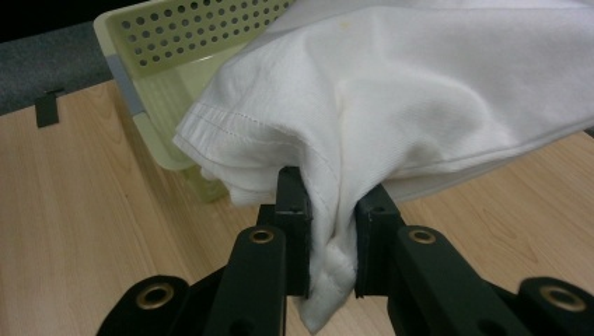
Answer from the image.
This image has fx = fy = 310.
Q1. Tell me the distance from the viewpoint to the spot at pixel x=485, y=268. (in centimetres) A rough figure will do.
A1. 27

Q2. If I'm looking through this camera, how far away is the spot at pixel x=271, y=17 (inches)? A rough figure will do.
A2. 16

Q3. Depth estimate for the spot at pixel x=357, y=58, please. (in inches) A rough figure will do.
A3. 4

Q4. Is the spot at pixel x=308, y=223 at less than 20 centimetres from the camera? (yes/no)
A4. yes

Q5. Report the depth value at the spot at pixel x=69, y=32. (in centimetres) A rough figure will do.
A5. 131

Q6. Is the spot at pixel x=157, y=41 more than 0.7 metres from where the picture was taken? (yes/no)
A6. no

